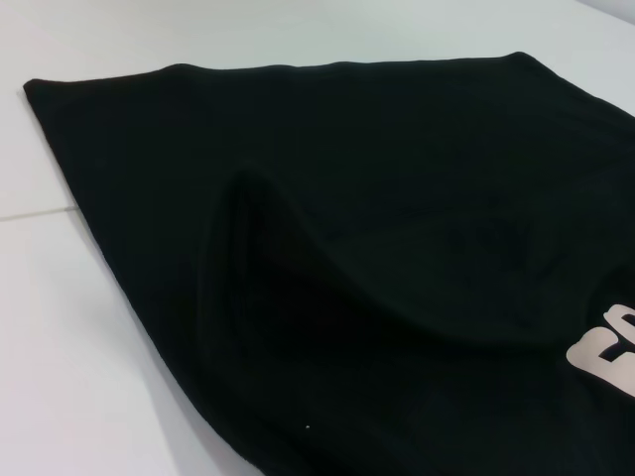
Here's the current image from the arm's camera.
camera range to the surface at (570,187): 18.1 inches
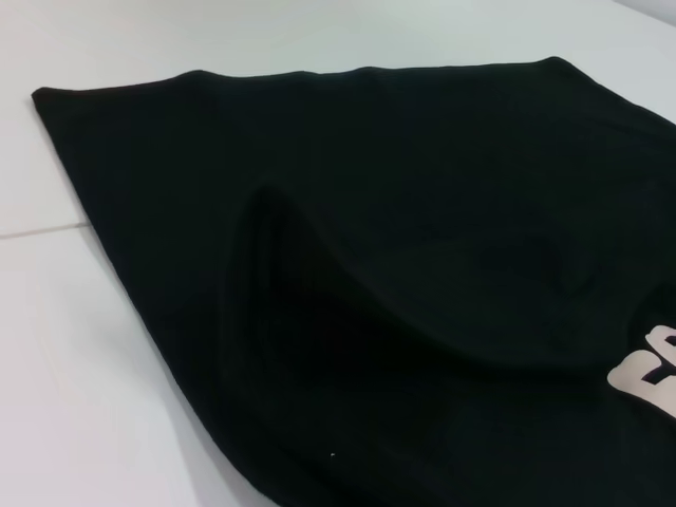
camera range to the surface at (503,245): 15.4 inches
